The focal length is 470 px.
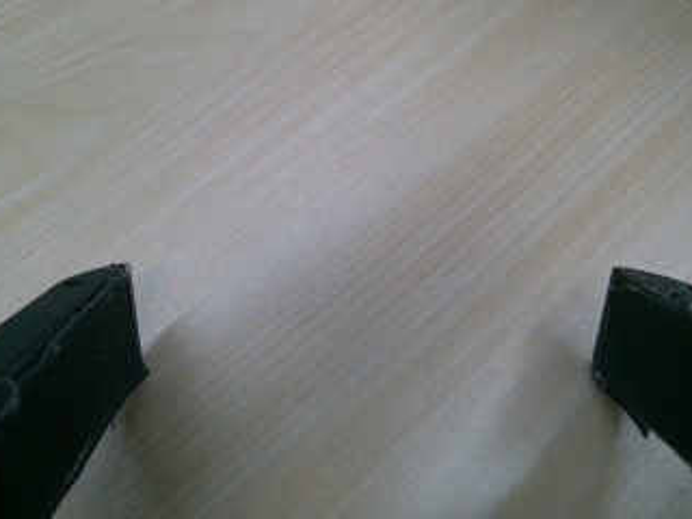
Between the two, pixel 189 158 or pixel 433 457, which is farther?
pixel 189 158

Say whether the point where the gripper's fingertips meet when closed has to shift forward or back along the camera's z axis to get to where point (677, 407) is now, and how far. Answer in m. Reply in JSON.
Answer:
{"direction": "back", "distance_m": 0.037}

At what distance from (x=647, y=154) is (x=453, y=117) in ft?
0.19

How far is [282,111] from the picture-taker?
0.468 feet

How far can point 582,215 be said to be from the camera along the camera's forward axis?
13.2 centimetres

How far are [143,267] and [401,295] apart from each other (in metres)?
0.07

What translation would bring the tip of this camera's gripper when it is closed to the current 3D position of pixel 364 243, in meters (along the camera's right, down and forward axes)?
(0.000, -0.012, 0.012)

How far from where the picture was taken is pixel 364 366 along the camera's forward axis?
0.371 ft

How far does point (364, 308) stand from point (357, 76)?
7.7 centimetres

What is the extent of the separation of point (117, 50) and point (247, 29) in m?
0.04

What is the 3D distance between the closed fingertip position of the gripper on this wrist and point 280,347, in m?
0.03

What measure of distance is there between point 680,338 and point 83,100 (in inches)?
6.37

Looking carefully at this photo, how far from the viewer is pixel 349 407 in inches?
4.30

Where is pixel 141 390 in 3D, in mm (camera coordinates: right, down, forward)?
(-42, 27, 95)

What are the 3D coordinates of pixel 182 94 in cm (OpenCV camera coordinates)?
(-5.1, -5.2, 14.4)

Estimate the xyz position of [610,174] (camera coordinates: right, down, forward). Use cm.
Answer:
(7.6, -2.5, 13.8)

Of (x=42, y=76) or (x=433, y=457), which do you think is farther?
(x=42, y=76)

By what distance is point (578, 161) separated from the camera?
139 mm

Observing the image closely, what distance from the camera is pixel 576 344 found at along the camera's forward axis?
118 mm

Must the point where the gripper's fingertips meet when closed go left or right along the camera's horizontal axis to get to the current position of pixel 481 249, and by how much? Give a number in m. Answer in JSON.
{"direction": "right", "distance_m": 0.031}

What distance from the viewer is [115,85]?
145 millimetres

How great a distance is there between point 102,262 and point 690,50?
0.20m

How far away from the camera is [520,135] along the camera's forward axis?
142mm

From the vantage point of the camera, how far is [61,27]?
155 mm

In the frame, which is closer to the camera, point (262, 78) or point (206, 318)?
point (206, 318)
